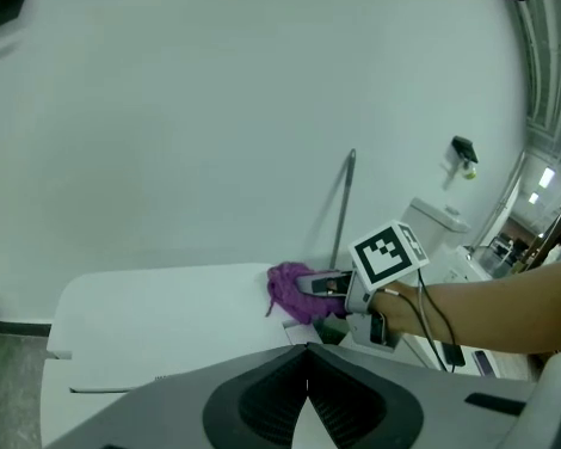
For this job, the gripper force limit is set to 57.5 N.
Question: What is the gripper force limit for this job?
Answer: 57.5 N

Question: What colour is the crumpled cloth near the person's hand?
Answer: The cloth is purple.

Question: Based on this photo, what's the distance between the cloth located at 293,290 and the point located at 150,307? Report lengths in cm. No need to be exact.
Answer: Best guess: 22 cm.

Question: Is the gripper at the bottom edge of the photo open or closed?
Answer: The gripper looks closed, with its fingers together.

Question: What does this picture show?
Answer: A person's arm, with a device bearing a black-and-white square marker at the hand, reaches toward a purple cloth on a white surface by a pale wall, with dark gripper fingers in the foreground.

Question: How far away from the viewer does the point located at 150,307 sit? Report lengths in cm. No need to be exact.
Answer: Roughly 22 cm from the viewpoint.

